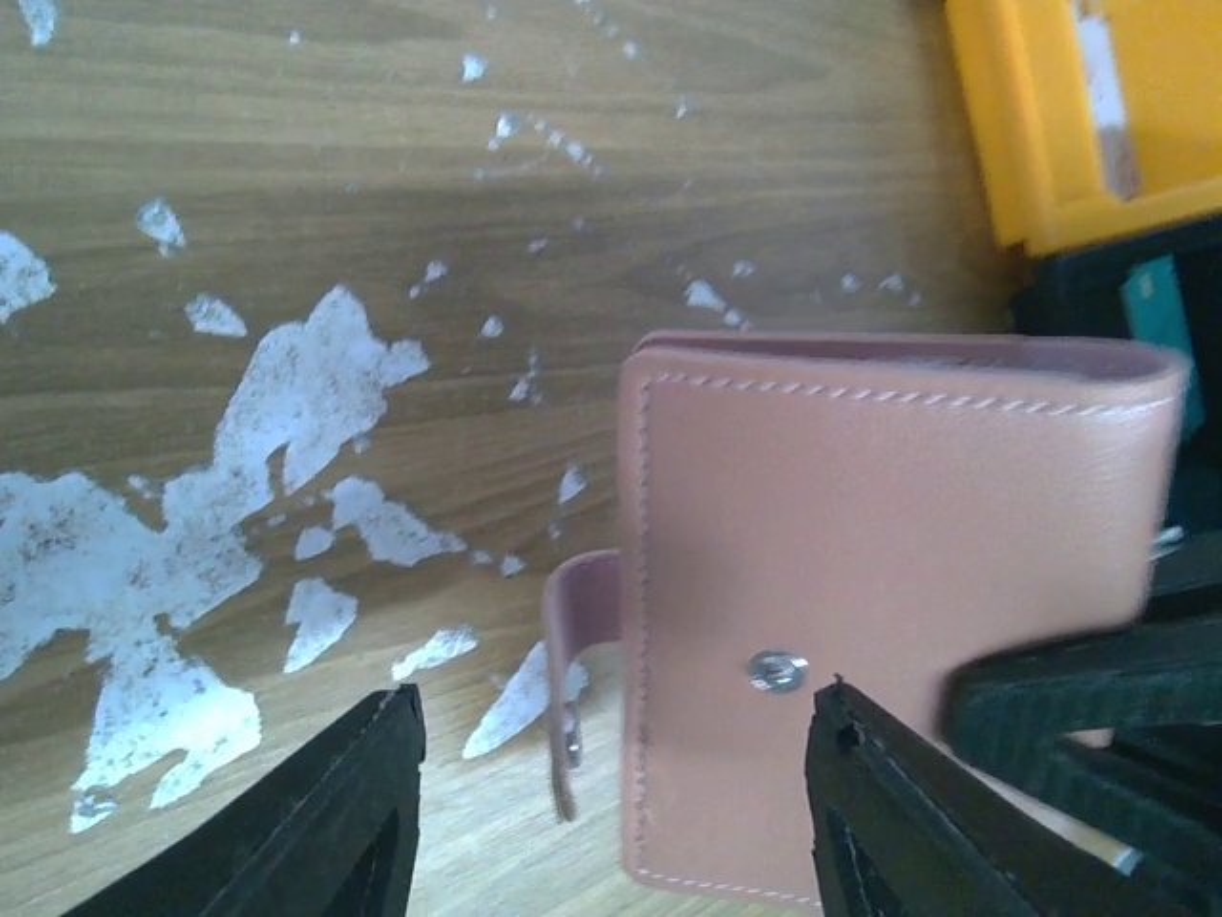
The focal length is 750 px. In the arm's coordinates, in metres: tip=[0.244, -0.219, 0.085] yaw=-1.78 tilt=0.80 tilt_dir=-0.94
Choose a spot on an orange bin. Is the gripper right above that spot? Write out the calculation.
Orange bin: pixel (1054, 201)
Spot straight below the gripper: (407, 666)
Offset right in the picture ≈ 0.220 m
Offset up in the picture ≈ 0.145 m
Picture right, in the arm's axes = (cos(yaw), sin(yaw)) = (cos(-1.78), sin(-1.78)) = (-0.208, -0.978)
Picture up, in the arm's axes = (-sin(yaw), cos(yaw)) = (0.978, -0.208)
Move = offset right × picture right + offset up × picture up = 0.220 × (-0.208, -0.978) + 0.145 × (0.978, -0.208) = (0.096, -0.245) m
Goal = tip + move = (0.244, -0.219) + (0.096, -0.245) = (0.340, -0.464) m
Length of the move = √(0.096² + (-0.245)²) = 0.263 m
Lined up (within 0.02 m)? 0.263 ≥ 0.02, so no
